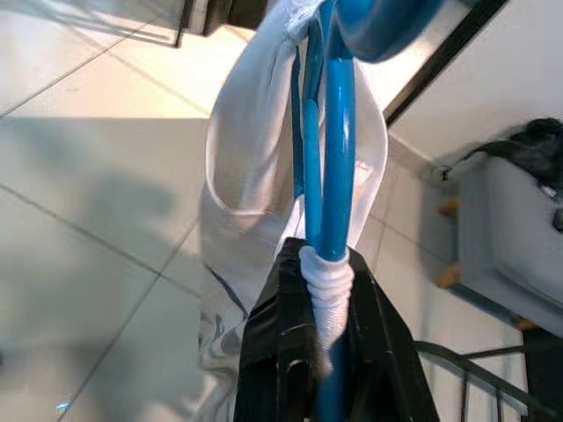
Report the point-to-point distance between the spot at (74, 45) and the spot at (452, 169).
a) 440 mm b) 1242 mm c) 740 mm
b)
How far is the spot at (68, 229) from me, looking through this camera?
a) 803 mm b) 155 mm c) 268 mm d) 464 mm
a)
Work out how far the spot at (549, 240) is from the camera's viewpoint.
a) 486 mm b) 1592 mm c) 880 mm
c)
Does the spot at (74, 45) sit beyond the 2400 mm mark from the camera?
a) Yes b) No
b)
